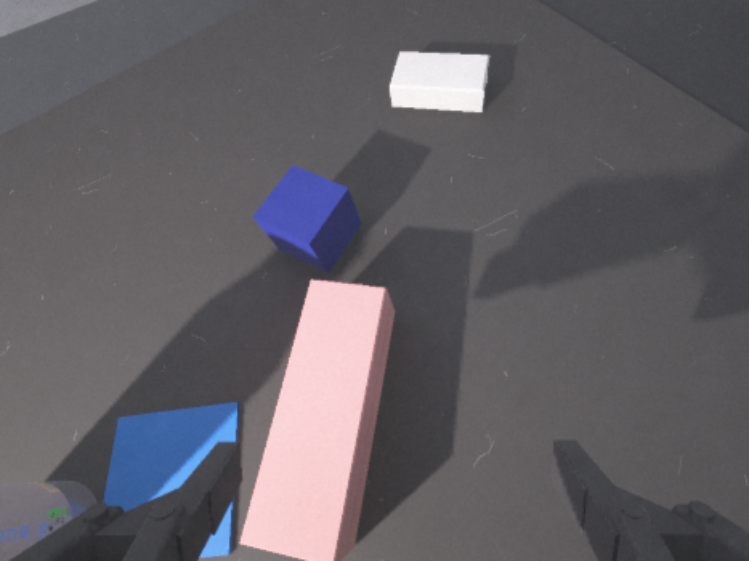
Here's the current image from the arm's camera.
Question: I need to know whether the block near (323, 427) is less than 2 centimetres from the hand's fingertips. Yes or no?
Answer: no

Question: Please find the distance between the block near (310, 218) and the gripper's fingertips. Round it. Write numbers in words.
Answer: twelve centimetres

Question: Is the tool tip left of the block near (440, 80)? Yes or no?
Answer: yes

Question: Tell me the sideways offset of the tile near (169, 457) relative to the end effector. Round it. Write numbers in words.
Answer: left by ten centimetres

Question: State the lateral offset of the surface at (457, 111) with respect to the gripper tips. Round it. Write numbers in words.
Answer: right by four centimetres

Question: Is the surface at (16, 173) on the gripper's right or left side?
Answer: left

